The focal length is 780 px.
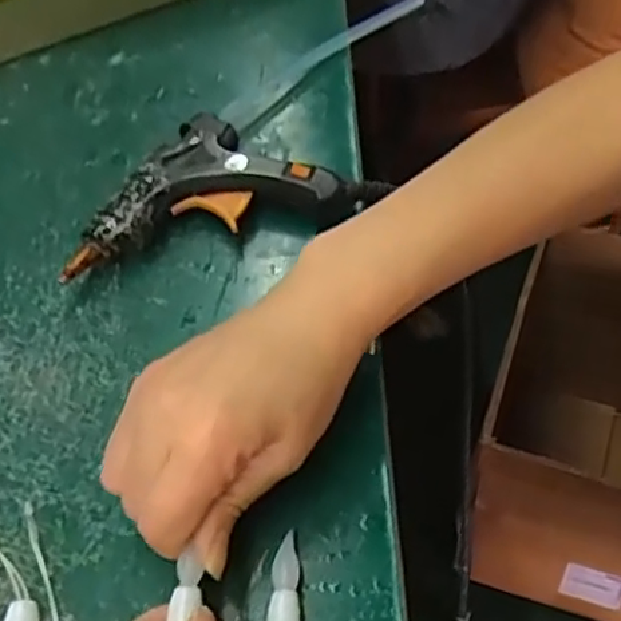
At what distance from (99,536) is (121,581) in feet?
0.08

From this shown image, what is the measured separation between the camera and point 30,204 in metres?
0.45

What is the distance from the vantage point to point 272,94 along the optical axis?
49.1 cm

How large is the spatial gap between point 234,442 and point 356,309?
2.83 inches

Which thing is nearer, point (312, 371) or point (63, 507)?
point (312, 371)

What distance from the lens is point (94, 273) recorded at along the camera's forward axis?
41.3cm

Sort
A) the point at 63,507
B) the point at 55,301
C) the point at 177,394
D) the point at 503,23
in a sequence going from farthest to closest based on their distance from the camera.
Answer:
the point at 503,23
the point at 55,301
the point at 63,507
the point at 177,394

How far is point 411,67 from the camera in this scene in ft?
3.37

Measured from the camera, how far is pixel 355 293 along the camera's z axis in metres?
0.31

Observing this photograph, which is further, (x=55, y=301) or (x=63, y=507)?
(x=55, y=301)

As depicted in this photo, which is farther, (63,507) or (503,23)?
(503,23)

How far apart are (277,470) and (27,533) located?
11.2 cm

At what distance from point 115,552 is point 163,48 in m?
0.33

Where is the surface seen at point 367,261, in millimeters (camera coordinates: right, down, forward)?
(24, -19, 315)

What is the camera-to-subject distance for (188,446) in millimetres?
281

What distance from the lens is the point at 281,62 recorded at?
1.685 ft

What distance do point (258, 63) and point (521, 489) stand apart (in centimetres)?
50.5

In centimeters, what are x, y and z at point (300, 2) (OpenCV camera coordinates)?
(-0.4, -20.8, 55.4)

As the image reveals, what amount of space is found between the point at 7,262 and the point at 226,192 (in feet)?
0.39

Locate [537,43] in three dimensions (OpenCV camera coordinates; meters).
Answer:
(0.283, -0.327, 0.966)

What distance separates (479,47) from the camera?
101.3 centimetres

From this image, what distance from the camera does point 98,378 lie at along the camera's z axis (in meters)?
0.38

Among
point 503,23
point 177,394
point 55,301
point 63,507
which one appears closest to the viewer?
point 177,394
